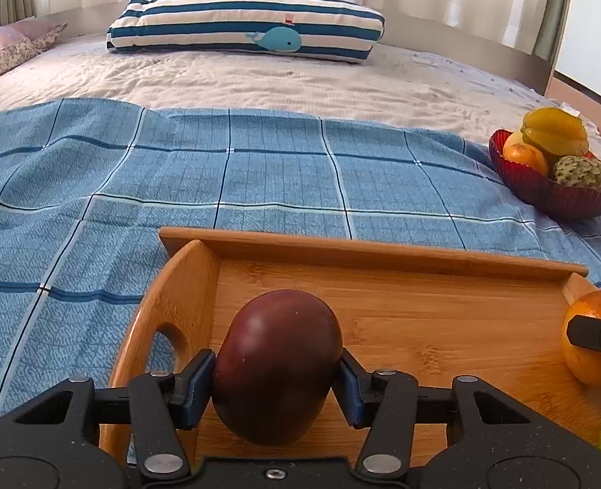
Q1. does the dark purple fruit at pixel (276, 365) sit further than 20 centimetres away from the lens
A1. No.

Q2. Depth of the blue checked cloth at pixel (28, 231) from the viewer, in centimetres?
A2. Approx. 23.7 centimetres.

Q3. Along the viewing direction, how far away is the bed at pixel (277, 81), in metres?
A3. Approx. 0.650 metres.

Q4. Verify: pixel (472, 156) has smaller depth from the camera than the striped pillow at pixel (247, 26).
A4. Yes.

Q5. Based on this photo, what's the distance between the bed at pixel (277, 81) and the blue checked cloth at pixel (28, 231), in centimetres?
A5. Approx. 53.5 centimetres.

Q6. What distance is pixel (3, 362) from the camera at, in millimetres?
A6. Approx. 155 millimetres.

